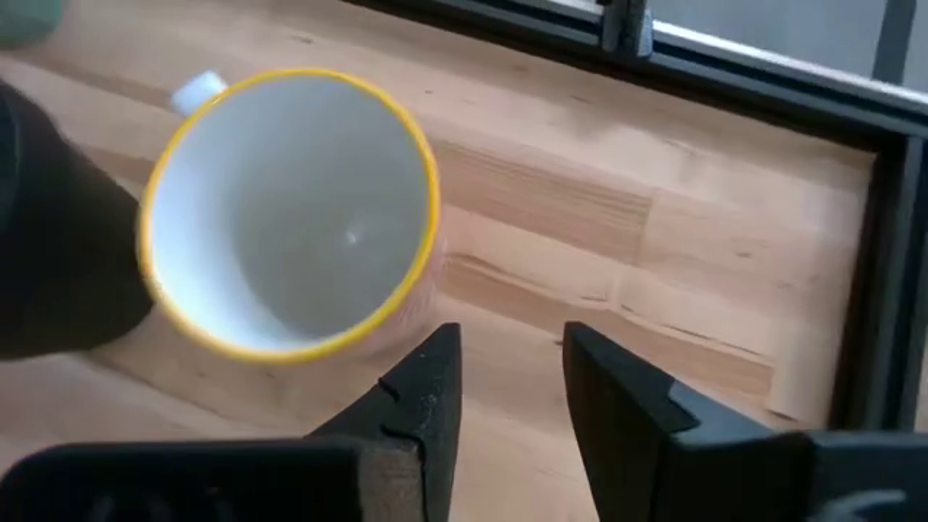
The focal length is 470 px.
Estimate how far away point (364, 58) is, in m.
0.263
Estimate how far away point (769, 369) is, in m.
0.216
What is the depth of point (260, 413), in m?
0.219
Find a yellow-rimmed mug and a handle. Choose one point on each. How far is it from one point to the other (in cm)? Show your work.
Yellow-rimmed mug: pixel (234, 231), depth ≈ 15.5 cm
Handle: pixel (205, 87), depth ≈ 15.4 cm
Offset across the image ≈ 4.8 cm
Depth offset = 15.5 − 15.4 = 0.1 cm
Straight-line distance = √(offset across the image² + depth offset²) = √(4.8² + 0.1²) = 4.8 cm
